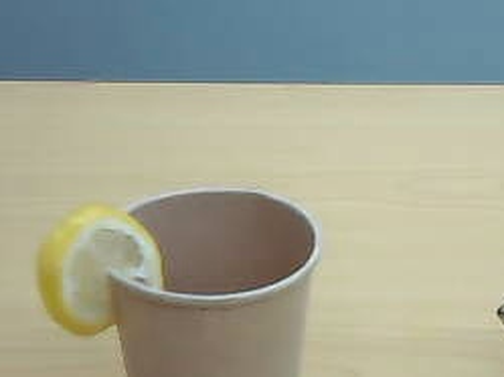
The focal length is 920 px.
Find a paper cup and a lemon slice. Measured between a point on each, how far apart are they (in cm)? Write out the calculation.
Paper cup: at (217, 341), depth ≈ 28.1 cm
Lemon slice: at (94, 270), depth ≈ 28.3 cm
Gap in the image plane ≈ 4.4 cm
Depth gap = 28.3 - 28.1 = 0.2 cm
Total distance = sqrt(gap in the image plane^2 + depth gap^2) = sqrt(4.4^2 + 0.2^2) = 4.4 cm
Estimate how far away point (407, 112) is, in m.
0.681
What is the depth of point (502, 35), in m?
1.806
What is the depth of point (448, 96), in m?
0.717
